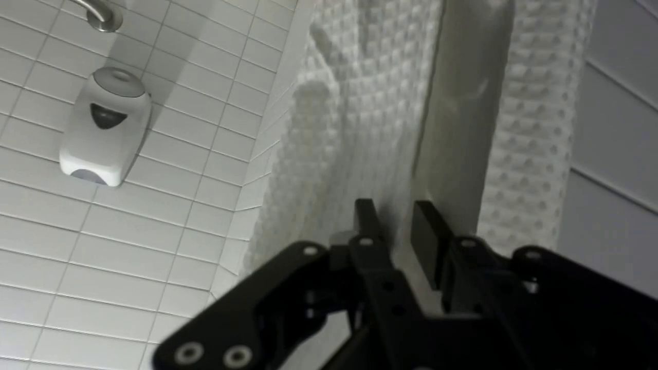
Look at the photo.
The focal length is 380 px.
> Give the pixel coordinates of a soap dispenser.
(x=108, y=126)
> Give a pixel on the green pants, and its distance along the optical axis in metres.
I don't see the green pants anywhere in the frame.
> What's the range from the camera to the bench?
I can't find the bench in this picture.
